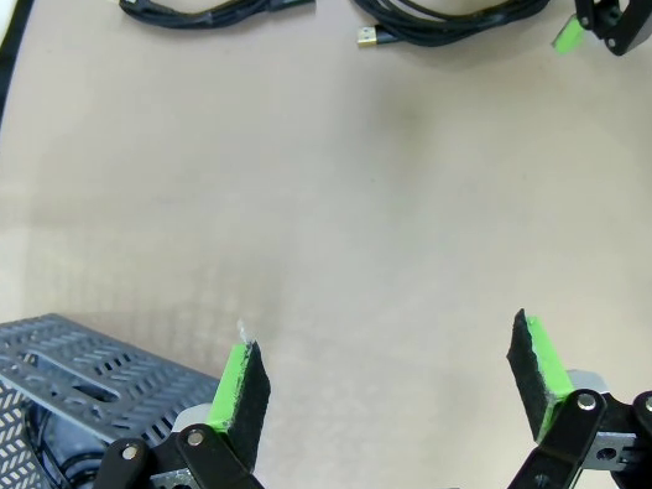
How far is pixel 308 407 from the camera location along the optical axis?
1.003ft

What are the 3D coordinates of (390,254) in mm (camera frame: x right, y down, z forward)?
(42, 6, 289)

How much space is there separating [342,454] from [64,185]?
30.3cm

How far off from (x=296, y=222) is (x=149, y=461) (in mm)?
220

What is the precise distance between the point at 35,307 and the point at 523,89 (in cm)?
42.7

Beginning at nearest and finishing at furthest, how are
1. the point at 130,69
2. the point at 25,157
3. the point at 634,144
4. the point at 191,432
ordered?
the point at 191,432 → the point at 634,144 → the point at 130,69 → the point at 25,157

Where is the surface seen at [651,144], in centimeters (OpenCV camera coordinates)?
(23.1, -7.0, 25.4)

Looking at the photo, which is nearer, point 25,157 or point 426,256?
point 426,256

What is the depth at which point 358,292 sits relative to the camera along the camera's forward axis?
0.964 ft

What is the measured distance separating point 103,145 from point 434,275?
0.865 feet

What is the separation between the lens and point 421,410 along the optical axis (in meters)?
0.294

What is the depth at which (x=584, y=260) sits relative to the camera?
269mm

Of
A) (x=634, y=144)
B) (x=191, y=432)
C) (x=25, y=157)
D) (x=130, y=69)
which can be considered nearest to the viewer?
(x=191, y=432)

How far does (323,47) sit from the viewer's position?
0.284 metres

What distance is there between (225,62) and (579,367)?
0.330 meters

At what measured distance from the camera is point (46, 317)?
0.318 metres

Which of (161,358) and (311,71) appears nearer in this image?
(311,71)

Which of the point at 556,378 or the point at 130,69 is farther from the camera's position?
the point at 130,69

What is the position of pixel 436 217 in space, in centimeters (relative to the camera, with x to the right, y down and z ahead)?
(7.1, -1.7, 28.2)

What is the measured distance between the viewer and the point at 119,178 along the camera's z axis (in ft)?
1.031

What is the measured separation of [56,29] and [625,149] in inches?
18.36

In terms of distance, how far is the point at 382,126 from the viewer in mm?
283

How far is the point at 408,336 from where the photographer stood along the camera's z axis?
291 mm
